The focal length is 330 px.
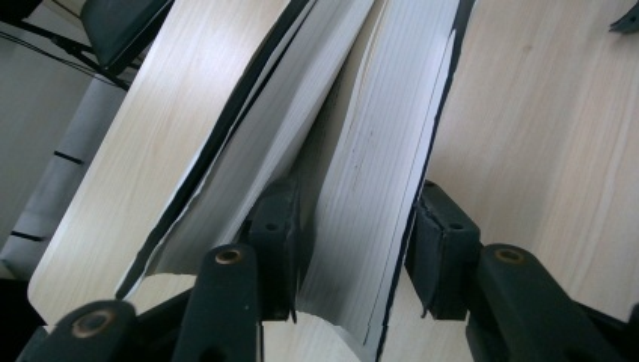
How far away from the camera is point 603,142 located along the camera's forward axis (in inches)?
7.98

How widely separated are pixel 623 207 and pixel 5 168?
1.502 metres

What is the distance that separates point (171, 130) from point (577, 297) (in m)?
0.391

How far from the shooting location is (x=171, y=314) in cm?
6.3

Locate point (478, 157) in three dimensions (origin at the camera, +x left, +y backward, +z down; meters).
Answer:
(-0.112, -0.231, -0.017)

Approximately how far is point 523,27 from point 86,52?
3.687 ft

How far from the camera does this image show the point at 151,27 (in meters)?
0.892

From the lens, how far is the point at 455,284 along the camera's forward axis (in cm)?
7.6

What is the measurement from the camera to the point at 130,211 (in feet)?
1.194

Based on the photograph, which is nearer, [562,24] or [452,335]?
[452,335]

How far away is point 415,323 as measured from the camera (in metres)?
0.218

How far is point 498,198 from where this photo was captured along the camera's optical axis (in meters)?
0.218

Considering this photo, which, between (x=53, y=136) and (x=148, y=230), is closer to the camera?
(x=148, y=230)

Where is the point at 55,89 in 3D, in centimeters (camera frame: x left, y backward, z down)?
(90.3, -110.6, -31.2)

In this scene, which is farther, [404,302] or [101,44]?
[101,44]

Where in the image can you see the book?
(377, 187)

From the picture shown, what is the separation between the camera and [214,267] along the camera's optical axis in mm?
66

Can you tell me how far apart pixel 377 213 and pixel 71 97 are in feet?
4.708
